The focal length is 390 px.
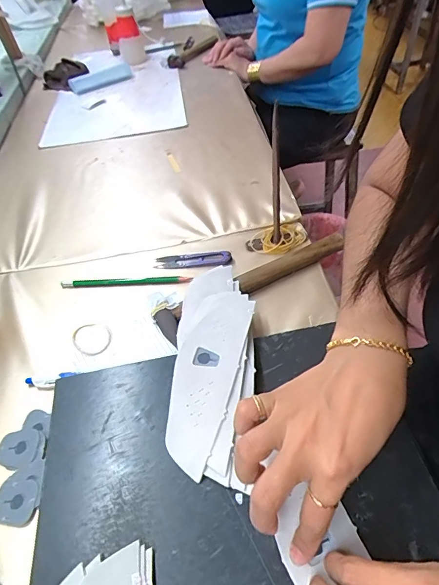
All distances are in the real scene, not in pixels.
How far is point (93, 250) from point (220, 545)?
1.333 feet

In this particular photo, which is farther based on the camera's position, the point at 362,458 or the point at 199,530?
the point at 199,530

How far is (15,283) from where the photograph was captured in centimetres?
51.7

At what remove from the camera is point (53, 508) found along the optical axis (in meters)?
0.31

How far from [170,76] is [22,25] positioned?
649 millimetres

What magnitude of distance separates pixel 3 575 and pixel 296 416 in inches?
10.26

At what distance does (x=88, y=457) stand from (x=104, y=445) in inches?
0.59

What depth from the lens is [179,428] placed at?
1.076ft

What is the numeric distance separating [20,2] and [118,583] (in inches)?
61.27

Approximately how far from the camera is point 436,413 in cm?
35.2

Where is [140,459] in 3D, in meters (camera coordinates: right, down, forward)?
(-0.066, 0.140, 0.326)

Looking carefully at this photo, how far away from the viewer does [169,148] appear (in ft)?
2.36

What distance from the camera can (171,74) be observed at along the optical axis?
97.5cm

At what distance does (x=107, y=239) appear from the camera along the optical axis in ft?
1.84

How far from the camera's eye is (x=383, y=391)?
25.2 cm

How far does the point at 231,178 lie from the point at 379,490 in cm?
47.8

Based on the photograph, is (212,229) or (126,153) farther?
(126,153)

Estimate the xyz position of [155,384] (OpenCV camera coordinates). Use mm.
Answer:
(-60, 88, 370)

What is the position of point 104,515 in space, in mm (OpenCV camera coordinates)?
(-89, 172, 300)

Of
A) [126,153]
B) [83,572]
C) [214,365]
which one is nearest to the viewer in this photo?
[83,572]

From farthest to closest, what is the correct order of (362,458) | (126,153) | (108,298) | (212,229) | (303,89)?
(303,89) > (126,153) > (212,229) > (108,298) > (362,458)

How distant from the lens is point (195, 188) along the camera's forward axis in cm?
62.6

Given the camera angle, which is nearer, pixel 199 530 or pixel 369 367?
pixel 369 367
